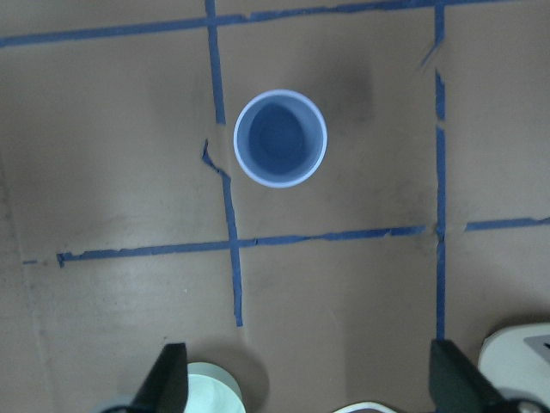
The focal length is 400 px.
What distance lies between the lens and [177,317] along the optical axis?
47.3 cm

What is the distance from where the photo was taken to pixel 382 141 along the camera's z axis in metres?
0.433

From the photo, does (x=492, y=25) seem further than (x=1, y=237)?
No

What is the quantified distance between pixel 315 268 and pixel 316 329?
77mm

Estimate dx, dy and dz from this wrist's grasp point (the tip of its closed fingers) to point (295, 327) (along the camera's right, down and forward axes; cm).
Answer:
(0.7, 8.7, 31.4)

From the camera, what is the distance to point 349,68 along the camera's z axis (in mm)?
420

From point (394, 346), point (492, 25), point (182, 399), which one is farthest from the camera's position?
point (394, 346)

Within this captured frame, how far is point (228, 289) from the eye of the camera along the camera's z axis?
46.6cm

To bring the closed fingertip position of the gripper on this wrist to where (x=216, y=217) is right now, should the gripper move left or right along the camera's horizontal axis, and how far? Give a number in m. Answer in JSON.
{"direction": "left", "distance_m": 0.083}

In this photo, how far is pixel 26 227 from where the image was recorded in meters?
0.454

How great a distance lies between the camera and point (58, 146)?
17.21 inches

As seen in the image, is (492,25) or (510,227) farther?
(510,227)

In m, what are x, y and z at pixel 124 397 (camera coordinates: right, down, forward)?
(-0.194, 0.241, 0.493)

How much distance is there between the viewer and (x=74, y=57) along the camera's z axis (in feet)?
1.376

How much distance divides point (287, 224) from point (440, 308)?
20.7 centimetres

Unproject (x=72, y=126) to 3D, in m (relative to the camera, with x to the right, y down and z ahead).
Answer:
(-0.227, -0.084, 0.433)

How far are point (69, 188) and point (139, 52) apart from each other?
0.558 ft

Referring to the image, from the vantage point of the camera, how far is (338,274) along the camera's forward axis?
0.461 meters

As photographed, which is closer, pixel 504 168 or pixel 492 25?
pixel 492 25

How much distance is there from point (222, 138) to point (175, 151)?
53 mm

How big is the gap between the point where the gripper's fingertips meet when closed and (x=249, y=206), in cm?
29.8

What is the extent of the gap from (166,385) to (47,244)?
1.357 feet

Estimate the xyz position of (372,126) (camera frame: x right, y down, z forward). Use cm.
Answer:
(10.0, -8.3, 43.1)

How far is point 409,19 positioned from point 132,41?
28.9 centimetres

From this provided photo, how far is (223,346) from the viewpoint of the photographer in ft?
1.572

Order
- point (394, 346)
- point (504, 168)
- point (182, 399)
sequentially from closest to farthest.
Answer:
1. point (182, 399)
2. point (504, 168)
3. point (394, 346)

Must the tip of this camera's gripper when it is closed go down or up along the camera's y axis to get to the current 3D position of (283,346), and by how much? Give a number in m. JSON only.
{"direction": "down", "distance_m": 0.112}
